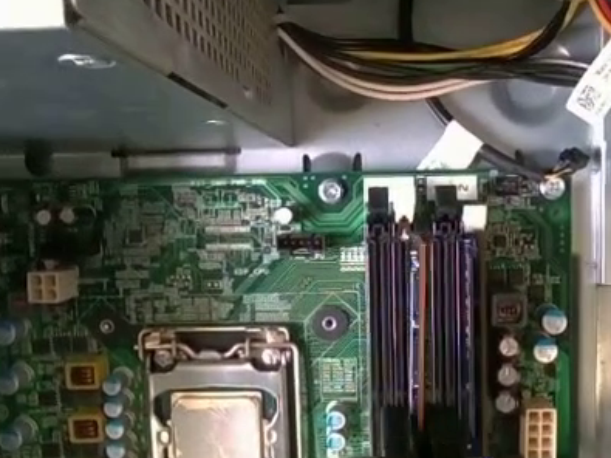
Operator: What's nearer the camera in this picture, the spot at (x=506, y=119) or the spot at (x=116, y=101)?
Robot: the spot at (x=116, y=101)
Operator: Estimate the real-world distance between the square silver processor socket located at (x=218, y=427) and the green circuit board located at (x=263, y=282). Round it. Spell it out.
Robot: five centimetres
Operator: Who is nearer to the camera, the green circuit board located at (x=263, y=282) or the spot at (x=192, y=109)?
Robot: the spot at (x=192, y=109)
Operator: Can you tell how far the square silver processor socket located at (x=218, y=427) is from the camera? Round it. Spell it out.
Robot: twenty-one centimetres
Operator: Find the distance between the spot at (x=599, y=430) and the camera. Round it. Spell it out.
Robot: twenty-one centimetres
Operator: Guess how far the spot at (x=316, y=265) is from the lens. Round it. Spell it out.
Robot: twenty centimetres
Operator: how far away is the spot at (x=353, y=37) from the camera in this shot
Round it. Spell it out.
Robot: twenty-one centimetres
